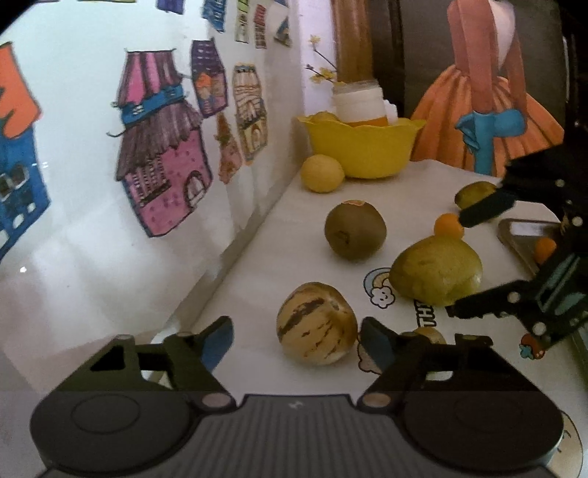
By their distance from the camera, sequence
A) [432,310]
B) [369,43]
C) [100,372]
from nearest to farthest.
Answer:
[100,372] → [432,310] → [369,43]

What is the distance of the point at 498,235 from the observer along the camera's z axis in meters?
0.266

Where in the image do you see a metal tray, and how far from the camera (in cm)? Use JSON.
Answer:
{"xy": [522, 235], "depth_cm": 26.5}

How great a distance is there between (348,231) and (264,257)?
0.273 feet

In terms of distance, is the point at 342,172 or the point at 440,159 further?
the point at 440,159

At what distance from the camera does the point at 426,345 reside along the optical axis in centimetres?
8.7

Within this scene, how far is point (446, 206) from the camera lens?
13.40 inches

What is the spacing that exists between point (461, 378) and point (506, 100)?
0.884 m

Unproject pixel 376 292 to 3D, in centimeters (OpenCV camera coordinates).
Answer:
(6.5, 3.0, 21.2)

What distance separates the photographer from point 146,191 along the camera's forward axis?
131 millimetres

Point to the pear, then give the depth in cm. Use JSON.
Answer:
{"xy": [436, 270], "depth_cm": 16.7}

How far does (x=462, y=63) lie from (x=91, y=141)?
84.8 cm

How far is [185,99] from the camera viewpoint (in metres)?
0.146

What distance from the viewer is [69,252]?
8.6cm

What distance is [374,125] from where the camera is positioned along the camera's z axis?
1.241 ft

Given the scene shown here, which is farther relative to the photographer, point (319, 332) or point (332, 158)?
point (332, 158)

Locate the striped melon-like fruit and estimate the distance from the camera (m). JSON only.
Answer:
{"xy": [317, 324], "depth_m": 0.137}

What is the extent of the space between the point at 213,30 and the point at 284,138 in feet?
0.732

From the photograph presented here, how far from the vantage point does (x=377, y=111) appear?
0.373m

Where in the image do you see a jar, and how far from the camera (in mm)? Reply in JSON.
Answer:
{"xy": [362, 103], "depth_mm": 361}

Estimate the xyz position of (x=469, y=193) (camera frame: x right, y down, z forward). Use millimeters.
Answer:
(222, -78, 293)
